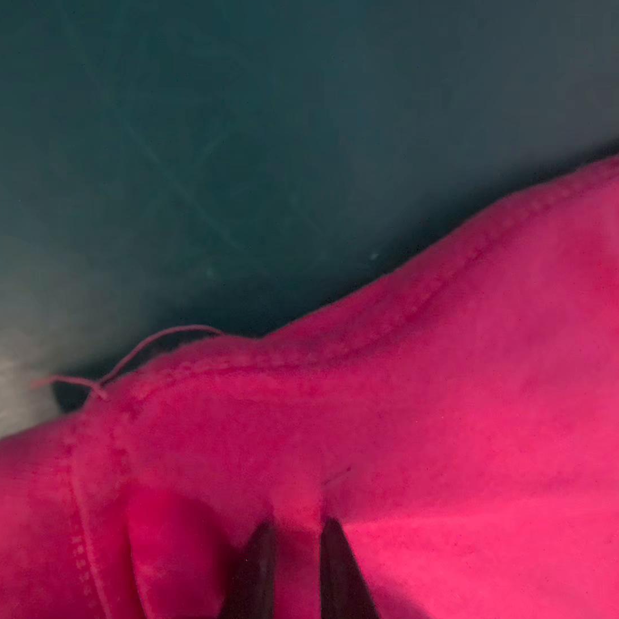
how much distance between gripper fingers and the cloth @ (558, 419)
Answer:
approximately 82 millimeters
